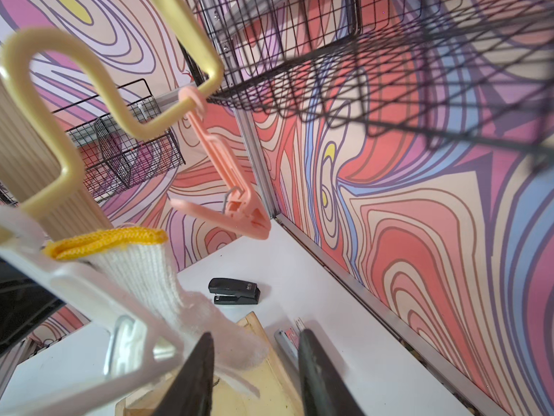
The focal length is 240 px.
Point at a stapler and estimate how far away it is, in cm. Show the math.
Position in the image: (240, 291)
Edge pixels: (209, 291), (259, 291)
Size in pixels = 259 - 209 = 50 px
Physical size ~ 10.4 cm
Distance from the camera = focal length * physical size / size in pixels = 240 * 10.4 / 50 = 49.9 cm
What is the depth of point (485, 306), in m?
0.260
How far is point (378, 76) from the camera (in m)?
0.265
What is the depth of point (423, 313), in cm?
35.0
